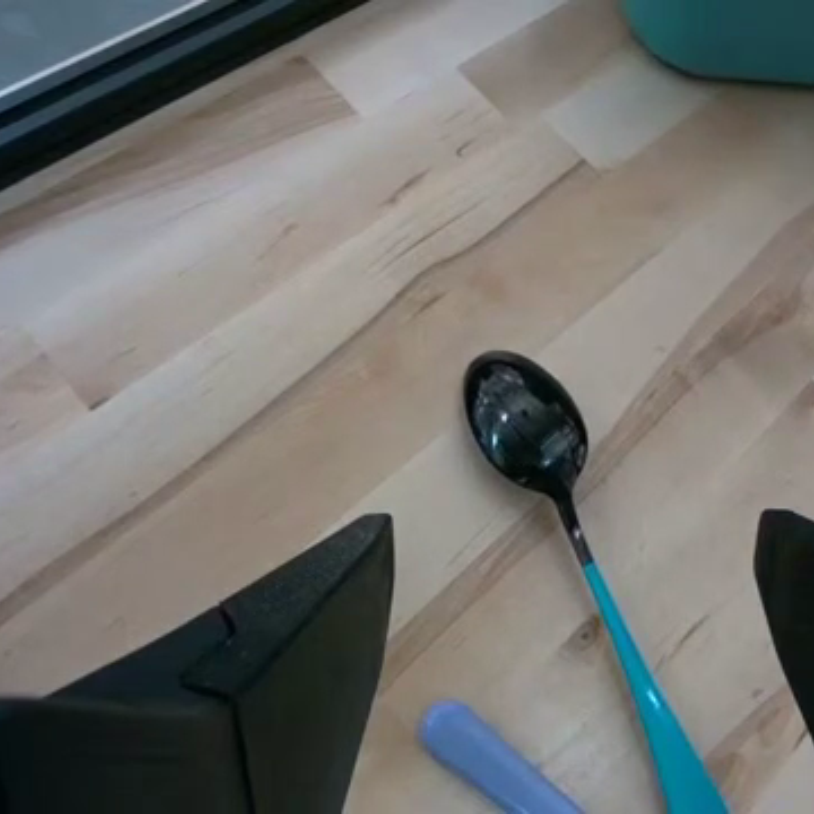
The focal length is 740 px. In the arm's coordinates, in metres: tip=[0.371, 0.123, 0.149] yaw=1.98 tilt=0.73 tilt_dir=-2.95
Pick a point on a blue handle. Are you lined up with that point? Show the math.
Blue handle: pixel (466, 745)
Where the gripper would land if lowered straight down: (452, 628)
Error right in the picture: about 0.006 m
Error up in the picture: about -0.037 m
Picture right, in the arm's axes = (cos(yaw), sin(yaw)) = (cos(1.98), sin(1.98)) = (-0.398, 0.917)
Picture up, in the arm's axes = (-sin(yaw), cos(yaw)) = (-0.917, -0.398)
Move = error right * picture right + error up * picture up = 0.006 * (-0.398, 0.917) + (-0.037) * (-0.917, -0.398) = (0.032, 0.020) m
Goal = tip + move = (0.371, 0.123) + (0.032, 0.020) = (0.403, 0.143) m
Length of the move = sqrt(0.032^2 + 0.020^2) = 0.038 m
Lined up (within 0.02 m)? 0.038 >= 0.02, so no
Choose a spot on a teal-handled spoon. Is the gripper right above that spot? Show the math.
Teal-handled spoon: pixel (527, 421)
Where the gripper would land if lowered straight down: (452, 628)
Error right in the picture: about 0.025 m
Error up in the picture: about 0.075 m
Picture right, in the arm's axes = (cos(yaw), sin(yaw)) = (cos(1.98), sin(1.98)) = (-0.398, 0.917)
Picture up, in the arm's axes = (-sin(yaw), cos(yaw)) = (-0.917, -0.398)
Move = error right * picture right + error up * picture up = 0.025 * (-0.398, 0.917) + 0.075 * (-0.917, -0.398) = (-0.079, -0.007) m
Goal = tip + move = (0.371, 0.123) + (-0.079, -0.007) = (0.292, 0.116) m
Length of the move = sqrt((-0.079)^2 + (-0.007)^2) = 0.079 m
Lined up (within 0.02 m)? 0.079 >= 0.02, so no
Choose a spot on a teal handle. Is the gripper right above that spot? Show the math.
Teal handle: pixel (681, 758)
Where the gripper would land if lowered straight down: (452, 628)
Error right in the picture: about 0.081 m
Error up in the picture: about -0.043 m
Picture right, in the arm's axes = (cos(yaw), sin(yaw)) = (cos(1.98), sin(1.98)) = (-0.398, 0.917)
Picture up, in the arm's axes = (-sin(yaw), cos(yaw)) = (-0.917, -0.398)
Move = error right * picture right + error up * picture up = 0.081 * (-0.398, 0.917) + (-0.043) * (-0.917, -0.398) = (0.007, 0.091) m
Goal = tip + move = (0.371, 0.123) + (0.007, 0.091) = (0.378, 0.214) m
Length of the move = sqrt(0.007^2 + 0.091^2) = 0.091 m
Lined up (within 0.02 m)? 0.091 >= 0.02, so no
